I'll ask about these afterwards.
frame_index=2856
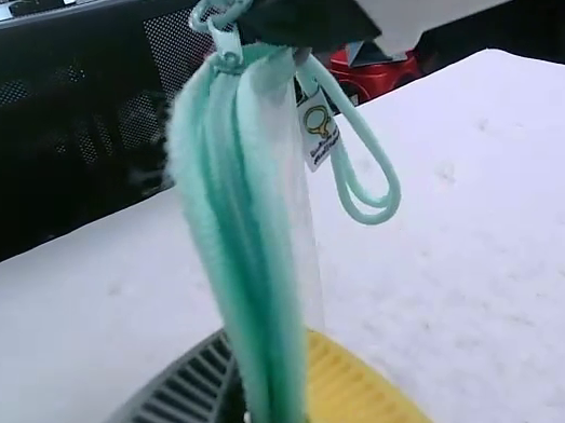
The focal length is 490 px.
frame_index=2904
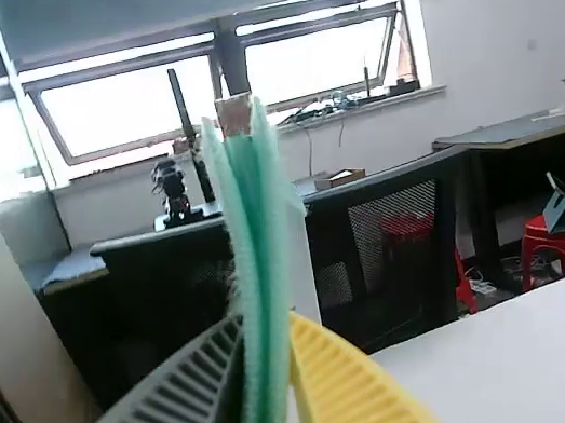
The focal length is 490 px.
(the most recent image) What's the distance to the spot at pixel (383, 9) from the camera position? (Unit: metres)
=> 2.356
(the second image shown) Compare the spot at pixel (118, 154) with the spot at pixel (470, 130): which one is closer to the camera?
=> spot at pixel (118, 154)
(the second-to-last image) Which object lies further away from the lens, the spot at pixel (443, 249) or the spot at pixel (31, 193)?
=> spot at pixel (31, 193)
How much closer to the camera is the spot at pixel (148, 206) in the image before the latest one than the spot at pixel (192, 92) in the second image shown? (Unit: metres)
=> 1.666
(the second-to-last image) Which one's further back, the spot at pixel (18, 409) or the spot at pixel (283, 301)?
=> spot at pixel (18, 409)
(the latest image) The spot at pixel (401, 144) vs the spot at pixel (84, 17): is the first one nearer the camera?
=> no
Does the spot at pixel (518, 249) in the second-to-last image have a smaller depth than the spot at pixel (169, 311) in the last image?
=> yes
